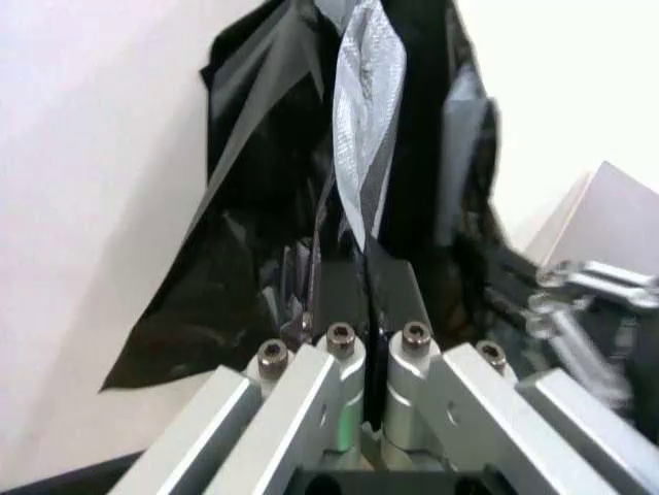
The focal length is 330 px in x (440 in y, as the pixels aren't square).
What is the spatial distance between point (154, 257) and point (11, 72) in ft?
0.506

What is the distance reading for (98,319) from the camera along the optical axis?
34.9 cm

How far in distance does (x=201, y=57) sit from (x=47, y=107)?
0.118m

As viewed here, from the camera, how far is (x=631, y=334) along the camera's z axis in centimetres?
19.0

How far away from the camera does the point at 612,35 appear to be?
44.8 cm

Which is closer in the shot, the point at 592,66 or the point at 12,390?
the point at 12,390

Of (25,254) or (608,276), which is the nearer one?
(608,276)

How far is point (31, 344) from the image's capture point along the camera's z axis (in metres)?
0.333

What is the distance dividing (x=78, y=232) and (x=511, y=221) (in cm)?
59.7

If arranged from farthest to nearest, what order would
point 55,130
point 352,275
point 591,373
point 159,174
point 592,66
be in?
point 592,66
point 159,174
point 55,130
point 591,373
point 352,275

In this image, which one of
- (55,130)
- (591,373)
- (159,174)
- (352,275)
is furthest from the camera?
(159,174)

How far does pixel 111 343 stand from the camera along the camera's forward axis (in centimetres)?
37.0

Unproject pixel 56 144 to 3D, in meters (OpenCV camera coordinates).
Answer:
(-0.221, -0.064, 0.264)

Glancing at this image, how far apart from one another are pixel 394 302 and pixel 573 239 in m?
0.670

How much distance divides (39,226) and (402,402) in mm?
340

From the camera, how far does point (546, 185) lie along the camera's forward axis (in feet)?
1.805

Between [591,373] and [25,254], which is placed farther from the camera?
[25,254]

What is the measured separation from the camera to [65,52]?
0.785 ft

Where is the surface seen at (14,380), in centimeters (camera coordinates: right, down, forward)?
(-33.1, 10.1, 34.4)

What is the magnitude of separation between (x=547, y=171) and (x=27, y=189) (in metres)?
0.658

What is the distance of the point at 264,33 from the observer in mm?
251

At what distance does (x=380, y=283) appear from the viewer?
0.114m

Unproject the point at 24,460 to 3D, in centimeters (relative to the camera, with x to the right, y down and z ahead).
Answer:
(-37.0, 18.9, 39.7)
